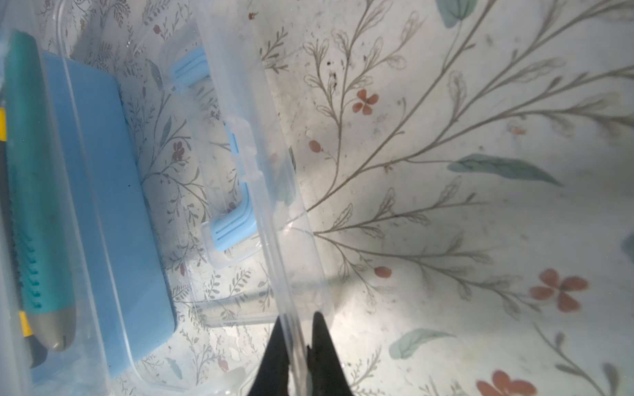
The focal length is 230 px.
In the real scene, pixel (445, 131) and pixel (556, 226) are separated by 5 cm, point to point.
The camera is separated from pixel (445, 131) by 10 cm.
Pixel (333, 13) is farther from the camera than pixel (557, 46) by 3 cm.
